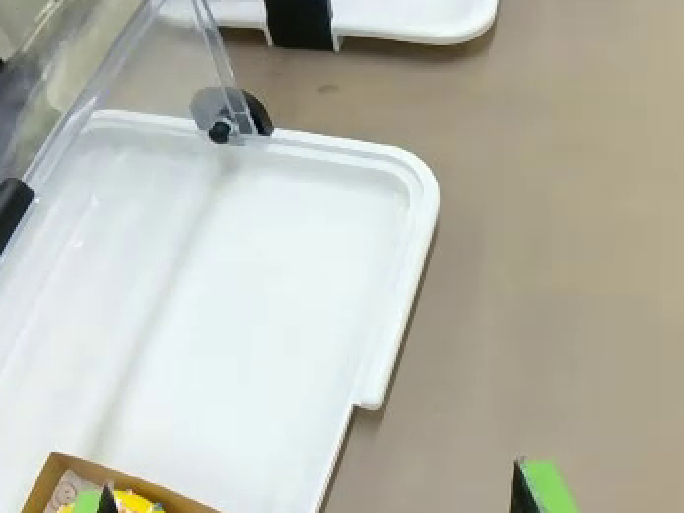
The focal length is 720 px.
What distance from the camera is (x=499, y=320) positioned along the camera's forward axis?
43.3cm

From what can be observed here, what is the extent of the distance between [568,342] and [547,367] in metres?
0.022

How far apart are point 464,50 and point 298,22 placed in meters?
0.136

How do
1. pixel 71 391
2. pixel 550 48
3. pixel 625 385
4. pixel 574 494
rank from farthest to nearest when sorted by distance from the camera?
pixel 550 48 > pixel 71 391 > pixel 625 385 > pixel 574 494

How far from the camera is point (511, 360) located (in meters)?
0.420

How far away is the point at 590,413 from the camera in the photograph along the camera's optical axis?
0.396 meters

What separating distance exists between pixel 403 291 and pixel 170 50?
20.3 centimetres

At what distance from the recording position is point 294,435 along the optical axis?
402 mm

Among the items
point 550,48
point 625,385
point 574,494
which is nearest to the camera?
point 574,494

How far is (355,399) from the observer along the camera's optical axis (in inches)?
15.33

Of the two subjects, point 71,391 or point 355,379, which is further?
point 71,391

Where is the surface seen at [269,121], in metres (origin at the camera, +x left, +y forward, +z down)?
(0.050, 0.488, -0.094)

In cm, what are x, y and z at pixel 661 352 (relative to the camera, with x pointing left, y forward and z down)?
(-19.8, 41.0, 5.8)

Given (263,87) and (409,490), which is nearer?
(409,490)

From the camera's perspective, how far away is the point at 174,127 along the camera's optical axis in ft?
1.700

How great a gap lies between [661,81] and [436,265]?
0.252 m

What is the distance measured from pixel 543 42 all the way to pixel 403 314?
28.4 cm

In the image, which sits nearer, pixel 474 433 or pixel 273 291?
pixel 474 433

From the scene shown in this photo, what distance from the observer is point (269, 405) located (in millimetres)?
414

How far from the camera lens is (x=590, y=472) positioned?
1.240ft

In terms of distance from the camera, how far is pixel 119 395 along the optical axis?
0.427 meters

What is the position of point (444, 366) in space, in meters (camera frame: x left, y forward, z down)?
(-0.062, 0.422, 0.065)

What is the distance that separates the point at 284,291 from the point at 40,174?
0.653ft
